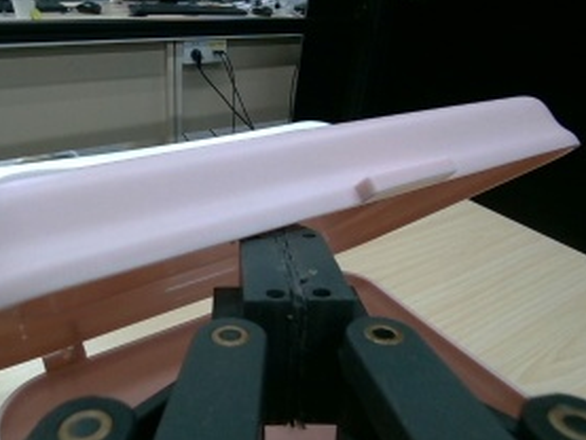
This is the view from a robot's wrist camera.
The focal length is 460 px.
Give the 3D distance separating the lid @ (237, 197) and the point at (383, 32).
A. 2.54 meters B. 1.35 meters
B
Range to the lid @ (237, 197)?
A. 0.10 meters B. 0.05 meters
A
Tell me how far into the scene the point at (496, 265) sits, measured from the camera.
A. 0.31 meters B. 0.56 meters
B
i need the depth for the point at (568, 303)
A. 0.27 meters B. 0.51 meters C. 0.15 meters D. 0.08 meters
B
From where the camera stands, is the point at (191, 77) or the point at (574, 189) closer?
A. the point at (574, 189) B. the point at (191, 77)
A
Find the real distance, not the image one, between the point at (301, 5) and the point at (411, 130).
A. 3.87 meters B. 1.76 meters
B
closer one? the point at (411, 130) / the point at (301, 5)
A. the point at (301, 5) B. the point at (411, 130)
B
